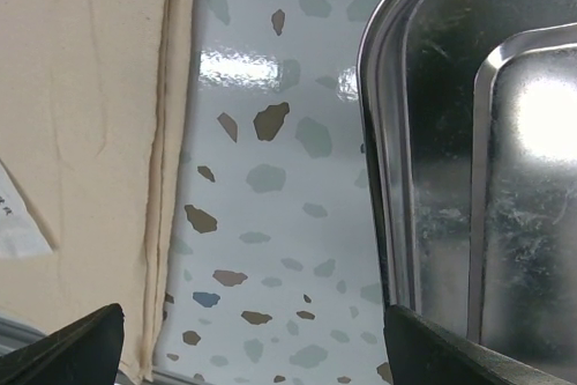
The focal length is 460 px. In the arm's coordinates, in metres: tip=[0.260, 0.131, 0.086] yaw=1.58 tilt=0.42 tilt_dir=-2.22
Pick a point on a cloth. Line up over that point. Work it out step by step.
Cloth: at (67, 67)
Going straight down, the gripper lands at: (311, 204)
Offset right in the picture ≈ -0.116 m
Offset up in the picture ≈ 0.054 m
Picture right, in the arm's axes = (cos(yaw), sin(yaw)) = (cos(1.58), sin(1.58)) = (-0.009, 1.000)
Picture up, in the arm's axes = (-sin(yaw), cos(yaw)) = (-1.000, -0.009)
Move = offset right · picture right + offset up · picture up = -0.116 · (-0.009, 1.000) + 0.054 · (-1.000, -0.009) = (-0.053, -0.116) m
Target = tip + move = (0.260, 0.131) + (-0.053, -0.116) = (0.207, 0.015) m
Distance to move = √((-0.053)² + (-0.116)²) = 0.128 m
Lined up before the move (within 0.02 m)? 0.128 ≥ 0.02, so no
